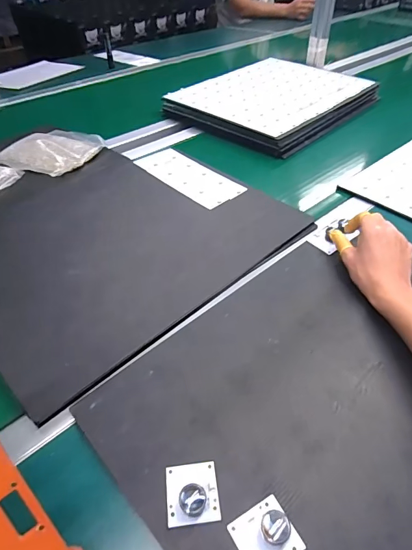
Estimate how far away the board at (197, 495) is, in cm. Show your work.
Edges: (187, 464), (195, 525)
True size: about 5.3 cm
Size in pixels = sqrt((195 - 187)^2 + (525 - 464)^2) = 62 px
Focal length: about 370 px
Depth = focal length * true size / size in pixels = 370 * 5.3 / 62 = 31.6 cm
